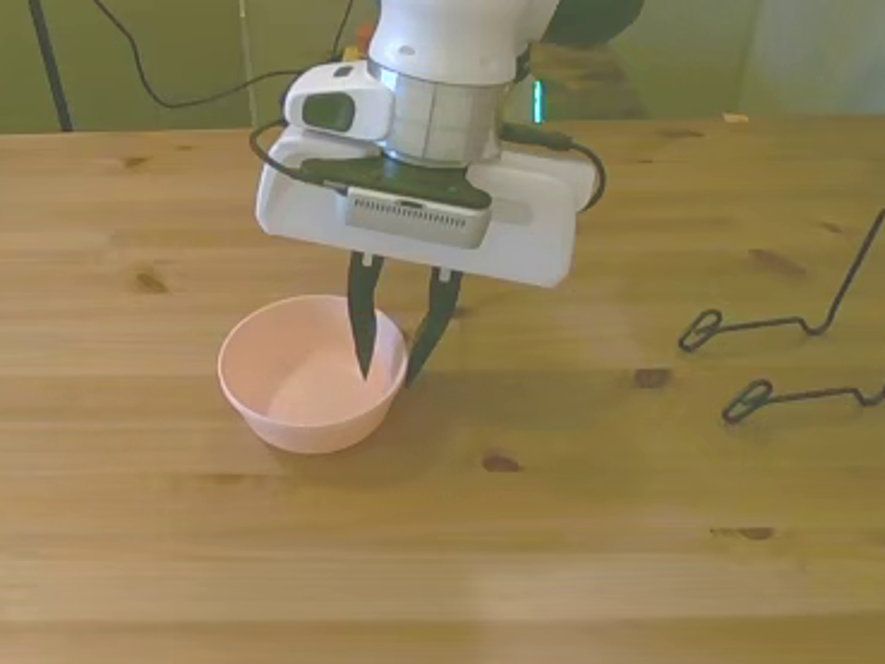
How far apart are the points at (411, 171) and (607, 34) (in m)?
0.160
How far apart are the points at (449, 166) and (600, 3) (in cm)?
14.0
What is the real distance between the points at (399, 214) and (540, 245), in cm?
8.7
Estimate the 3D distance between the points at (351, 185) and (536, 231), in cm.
11.5
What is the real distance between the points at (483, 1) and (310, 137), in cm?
13.1
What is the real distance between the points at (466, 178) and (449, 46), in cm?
8.8
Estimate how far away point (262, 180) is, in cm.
58.8
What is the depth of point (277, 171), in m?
0.583
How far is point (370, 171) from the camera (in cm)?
57.9
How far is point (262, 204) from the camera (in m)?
0.595
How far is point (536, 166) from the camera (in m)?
0.559
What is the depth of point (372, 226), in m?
0.589
